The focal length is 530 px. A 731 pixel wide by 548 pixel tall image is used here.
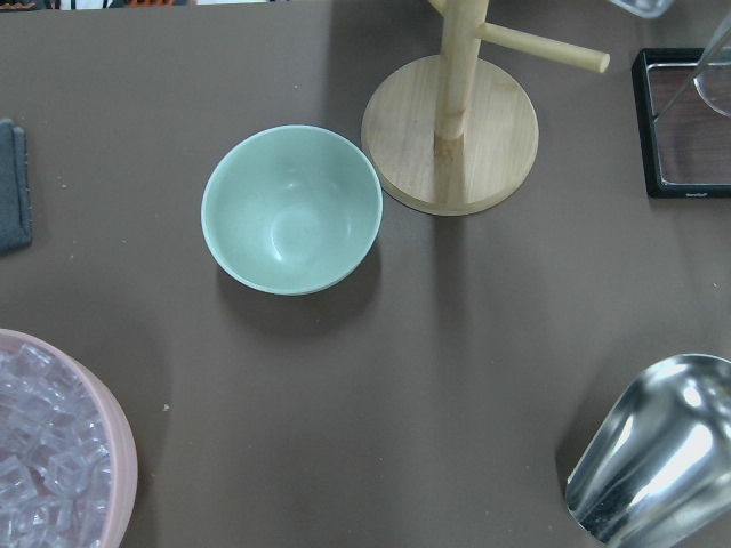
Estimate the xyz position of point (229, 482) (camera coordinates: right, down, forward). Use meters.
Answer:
(-0.103, 0.156, 0.393)

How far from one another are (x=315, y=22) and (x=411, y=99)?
0.426ft

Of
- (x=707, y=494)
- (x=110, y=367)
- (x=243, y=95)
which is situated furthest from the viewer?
(x=243, y=95)

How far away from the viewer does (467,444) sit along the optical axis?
38.9 centimetres

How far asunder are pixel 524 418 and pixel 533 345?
0.055m

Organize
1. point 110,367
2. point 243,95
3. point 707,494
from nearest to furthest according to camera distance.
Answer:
point 707,494
point 110,367
point 243,95

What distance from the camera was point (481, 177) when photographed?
43.8 cm

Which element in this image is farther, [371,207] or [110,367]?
[110,367]

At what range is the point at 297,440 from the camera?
398mm

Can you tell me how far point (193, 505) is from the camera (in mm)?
390

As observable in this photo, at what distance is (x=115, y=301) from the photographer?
0.438 meters

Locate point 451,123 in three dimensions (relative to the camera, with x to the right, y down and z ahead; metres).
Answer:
(0.068, -0.119, 0.422)

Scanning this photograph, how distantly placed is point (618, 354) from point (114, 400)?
1.199 feet

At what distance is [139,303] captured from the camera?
1.430ft

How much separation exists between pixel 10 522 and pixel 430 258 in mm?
350

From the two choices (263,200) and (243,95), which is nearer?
(263,200)

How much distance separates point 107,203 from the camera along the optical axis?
463mm

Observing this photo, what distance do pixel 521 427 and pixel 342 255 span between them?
18.7 cm

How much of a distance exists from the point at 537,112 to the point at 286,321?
11.08 inches

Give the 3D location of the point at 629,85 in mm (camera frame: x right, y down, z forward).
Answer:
(231, -165, 464)

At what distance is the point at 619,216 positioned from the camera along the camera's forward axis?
0.431 metres

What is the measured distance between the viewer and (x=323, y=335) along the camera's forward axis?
41.9cm

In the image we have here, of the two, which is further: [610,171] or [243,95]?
[243,95]
